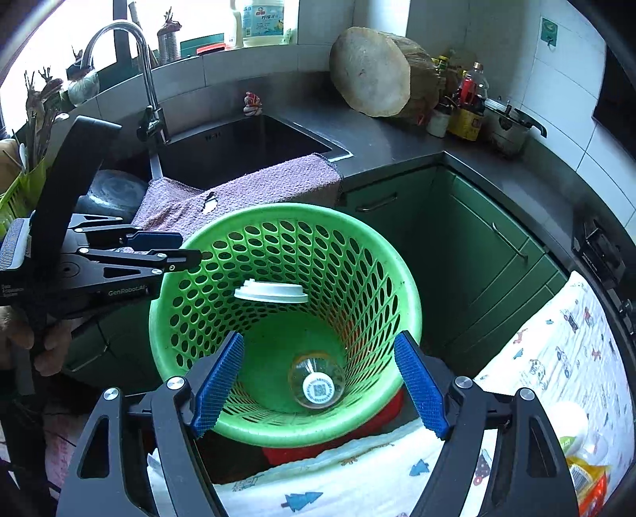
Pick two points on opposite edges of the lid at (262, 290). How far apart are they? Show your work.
Actual size ≈ 9.5 cm
Edges: (238, 288), (307, 296)
Size in pixels = √((307 − 238)² + (296 − 288)²) = 69 px
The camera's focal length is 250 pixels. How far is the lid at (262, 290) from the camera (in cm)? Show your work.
Depth = focal length × actual size ÷ size in pixels = 250 × 9.5 ÷ 69 = 34.4 cm
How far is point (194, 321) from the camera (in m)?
0.277
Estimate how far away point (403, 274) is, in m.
0.245
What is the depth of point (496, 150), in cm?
63.1
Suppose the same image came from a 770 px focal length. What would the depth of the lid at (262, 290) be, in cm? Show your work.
Depth = focal length × actual size ÷ size in pixels = 770 × 9.5 ÷ 69 = 106.0 cm
